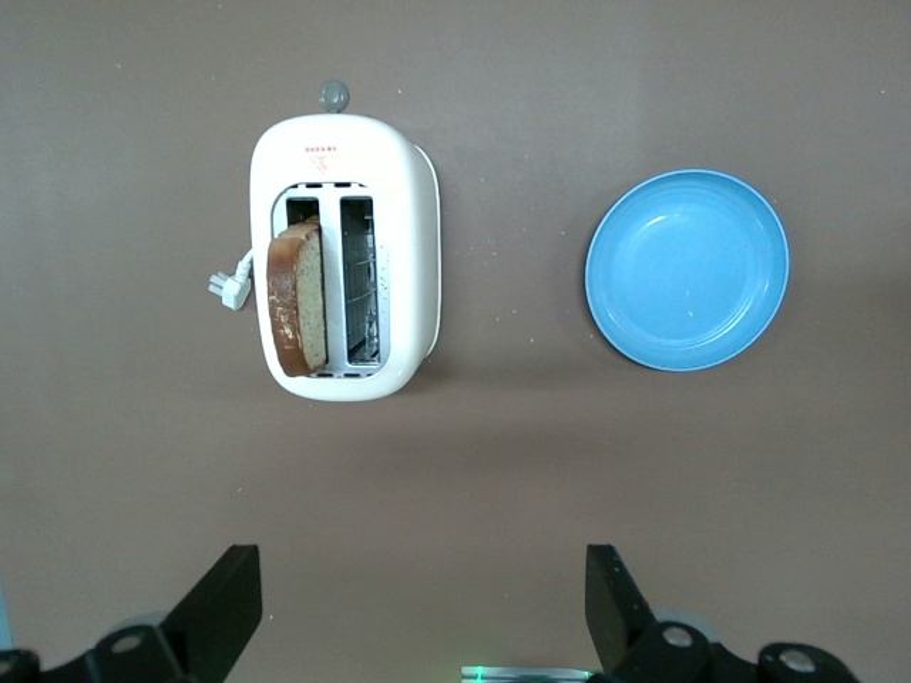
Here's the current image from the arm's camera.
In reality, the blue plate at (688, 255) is 8 inches wide.
